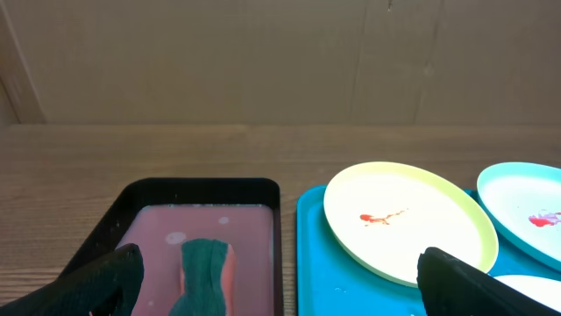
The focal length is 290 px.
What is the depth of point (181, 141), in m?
0.55
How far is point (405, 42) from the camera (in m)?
0.55
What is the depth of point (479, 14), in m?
0.53
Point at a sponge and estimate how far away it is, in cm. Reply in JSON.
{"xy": [205, 299], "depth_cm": 22.9}
